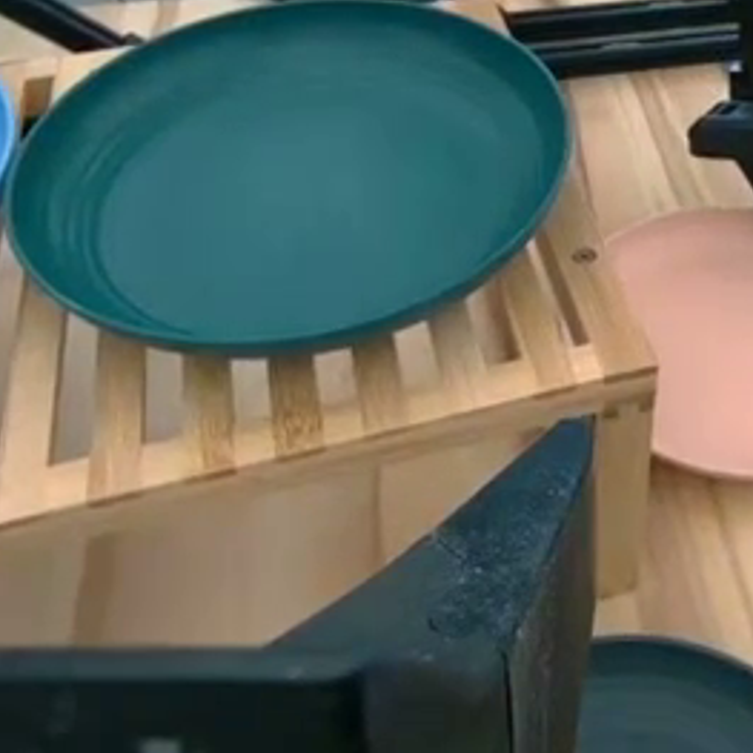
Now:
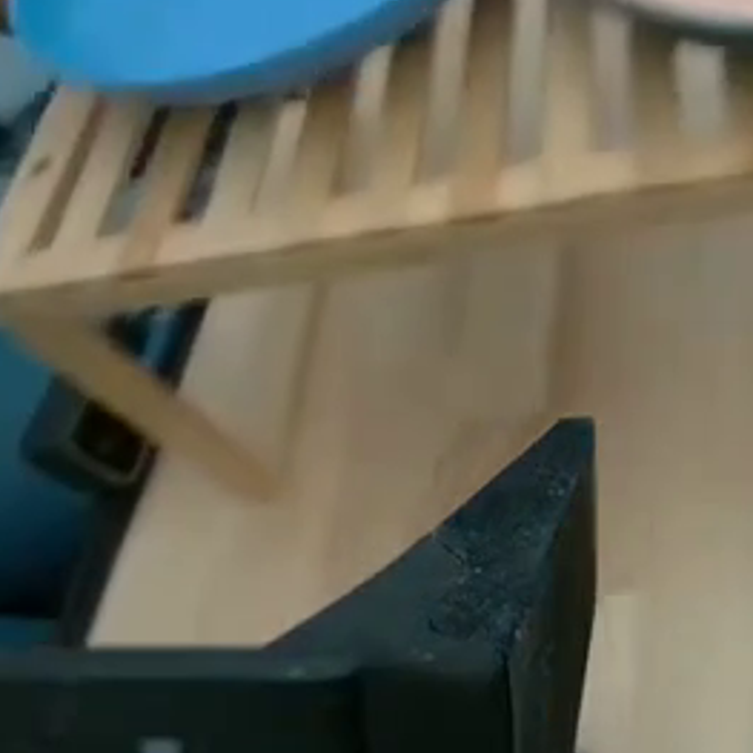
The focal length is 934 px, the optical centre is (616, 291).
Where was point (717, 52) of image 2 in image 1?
[180, 359]
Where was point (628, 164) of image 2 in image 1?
[83, 476]
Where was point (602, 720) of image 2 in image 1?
out of view
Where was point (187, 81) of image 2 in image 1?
out of view
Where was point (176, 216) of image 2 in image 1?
out of view
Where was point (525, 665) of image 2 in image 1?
on the gripper
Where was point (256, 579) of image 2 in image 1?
out of view
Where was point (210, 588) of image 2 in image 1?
out of view
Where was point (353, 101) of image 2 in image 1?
out of view
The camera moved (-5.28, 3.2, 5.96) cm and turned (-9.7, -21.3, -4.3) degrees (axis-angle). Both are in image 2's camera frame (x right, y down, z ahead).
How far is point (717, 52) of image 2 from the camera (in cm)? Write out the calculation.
In image 1: (180, 359)
Lens distortion: small
Without the rotation = (180, 359) rotated by (9.7, 21.3, 4.3) degrees = (557, 182)
Disparity in x = 557 - 717 = -160 px
Pixels from centre = 557 - 616 = -59 px
Depth = (focal length × move right - pixels from centre × move ahead) / disparity = (934 × (-5.28) - (-59) × 5.96) / (-160) = (-4931.52 - (-351.64)) / (-160) = -4579.88 / (-160) = 28.6 cm
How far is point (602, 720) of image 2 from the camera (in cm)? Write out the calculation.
In image 1: out of view, so can't triangulate
Depth by eye ≈ 33.4 cm
